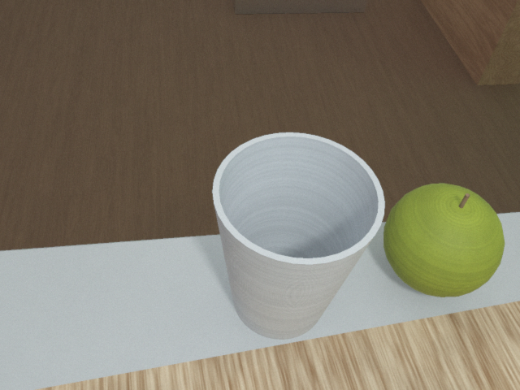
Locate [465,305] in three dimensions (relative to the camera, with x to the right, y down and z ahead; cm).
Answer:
(13.0, 7.0, 32.0)

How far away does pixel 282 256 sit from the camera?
8.48 inches

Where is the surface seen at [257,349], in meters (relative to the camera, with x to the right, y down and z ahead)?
(-0.002, 0.089, 0.292)

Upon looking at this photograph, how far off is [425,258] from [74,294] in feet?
0.68

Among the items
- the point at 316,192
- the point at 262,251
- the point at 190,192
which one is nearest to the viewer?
the point at 262,251

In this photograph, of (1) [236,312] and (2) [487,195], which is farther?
(2) [487,195]

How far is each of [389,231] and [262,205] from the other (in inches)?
3.10

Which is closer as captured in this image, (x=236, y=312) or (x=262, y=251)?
(x=262, y=251)

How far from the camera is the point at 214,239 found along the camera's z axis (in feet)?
1.12

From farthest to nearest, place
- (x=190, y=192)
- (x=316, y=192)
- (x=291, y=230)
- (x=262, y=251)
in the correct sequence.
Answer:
(x=190, y=192) > (x=291, y=230) > (x=316, y=192) > (x=262, y=251)

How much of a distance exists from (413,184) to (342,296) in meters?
1.29

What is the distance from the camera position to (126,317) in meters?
0.30

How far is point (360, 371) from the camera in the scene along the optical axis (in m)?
0.29

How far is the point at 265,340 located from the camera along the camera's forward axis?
29.6 cm

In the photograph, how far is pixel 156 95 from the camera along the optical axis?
67.90 inches

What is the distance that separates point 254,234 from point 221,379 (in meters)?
0.08

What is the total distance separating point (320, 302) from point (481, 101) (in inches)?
70.27

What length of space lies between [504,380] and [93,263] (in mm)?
255

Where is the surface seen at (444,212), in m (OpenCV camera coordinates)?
(0.104, 0.010, 0.286)

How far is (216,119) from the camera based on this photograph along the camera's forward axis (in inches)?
65.68

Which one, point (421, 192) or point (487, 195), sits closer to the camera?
point (421, 192)

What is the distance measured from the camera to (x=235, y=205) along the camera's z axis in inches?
10.75

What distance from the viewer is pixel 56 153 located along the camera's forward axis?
152.0 centimetres
